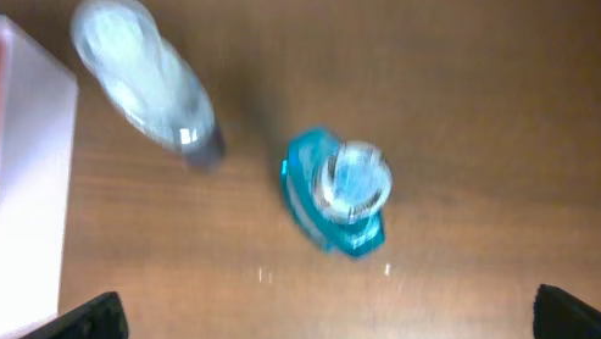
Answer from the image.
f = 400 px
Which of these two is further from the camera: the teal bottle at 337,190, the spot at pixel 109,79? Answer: the spot at pixel 109,79
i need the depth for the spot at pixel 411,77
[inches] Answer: 14.6 inches
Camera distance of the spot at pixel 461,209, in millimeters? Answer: 355 millimeters
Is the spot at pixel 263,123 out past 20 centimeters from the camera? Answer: yes
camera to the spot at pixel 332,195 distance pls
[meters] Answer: 0.168 meters
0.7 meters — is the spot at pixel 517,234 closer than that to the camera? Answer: yes
